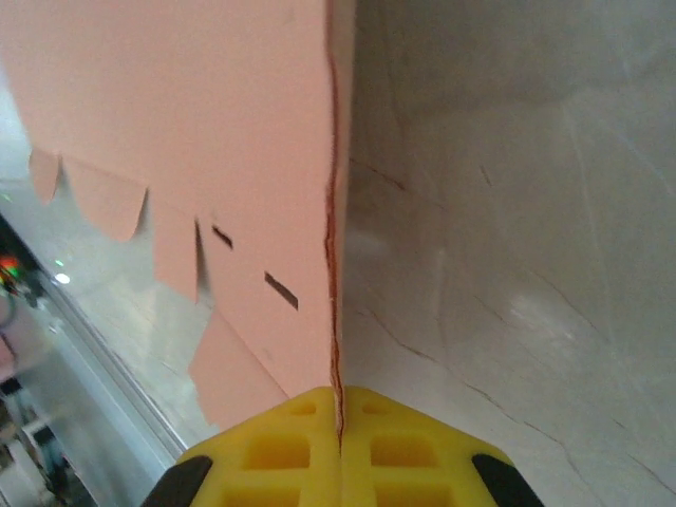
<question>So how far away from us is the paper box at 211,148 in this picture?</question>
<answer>It's about 159 mm away.</answer>
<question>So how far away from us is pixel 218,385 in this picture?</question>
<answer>It's about 235 mm away.</answer>
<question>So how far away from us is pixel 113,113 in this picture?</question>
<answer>It's about 198 mm away.</answer>
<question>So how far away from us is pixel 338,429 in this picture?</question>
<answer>It's about 72 mm away.</answer>
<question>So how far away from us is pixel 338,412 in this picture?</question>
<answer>It's about 77 mm away.</answer>
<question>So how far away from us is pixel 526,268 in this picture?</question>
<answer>It's about 101 mm away.</answer>
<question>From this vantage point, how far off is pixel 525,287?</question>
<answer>103 mm or so.</answer>
